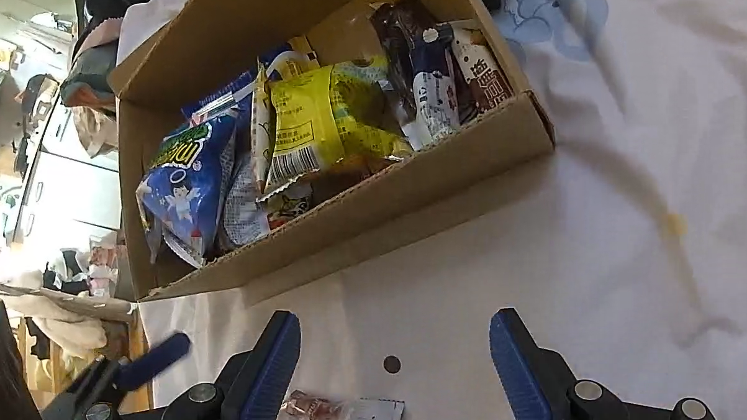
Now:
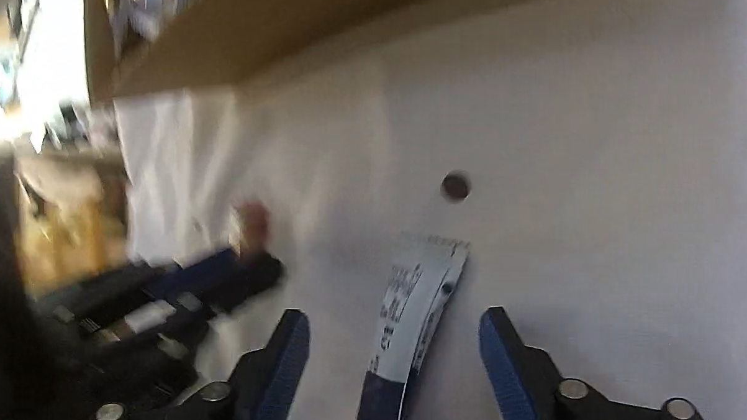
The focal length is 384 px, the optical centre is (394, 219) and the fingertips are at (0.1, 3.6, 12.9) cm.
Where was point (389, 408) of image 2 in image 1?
out of view
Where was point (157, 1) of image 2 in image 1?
[186, 235]
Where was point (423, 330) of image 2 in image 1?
out of view
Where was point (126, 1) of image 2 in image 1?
[160, 223]
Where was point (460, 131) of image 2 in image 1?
[392, 329]
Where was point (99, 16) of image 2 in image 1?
[135, 226]
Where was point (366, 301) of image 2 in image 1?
out of view
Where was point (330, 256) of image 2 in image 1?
[314, 414]
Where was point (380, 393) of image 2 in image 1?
out of view
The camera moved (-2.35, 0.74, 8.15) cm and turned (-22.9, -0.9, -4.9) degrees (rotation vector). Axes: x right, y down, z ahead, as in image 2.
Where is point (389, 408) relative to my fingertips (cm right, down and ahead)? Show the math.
Match in image 1: out of view, so can't triangulate
Depth ≈ 13.1 cm
Right of the camera ≈ -0.2 cm
Down from the camera ≈ 7.1 cm
Offset = (right, down, depth) − fingertips = (-0.2, 7.1, 13.1) − (0.1, 3.6, 12.9) = (-0.3, 3.5, 0.2) cm
Would closing now pinch that exact spot? no
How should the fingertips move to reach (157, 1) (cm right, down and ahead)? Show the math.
Match in image 1: (186, 235)
Lens distortion: too large to triangulate
Depth ≈ 11.8 cm
Right of the camera ≈ -9.9 cm
Down from the camera ≈ -9.1 cm
Offset = (right, down, depth) − fingertips = (-9.9, -9.1, 11.8) − (0.1, 3.6, 12.9) = (-10.0, -12.7, -1.1) cm
Would closing now pinch that exact spot? no
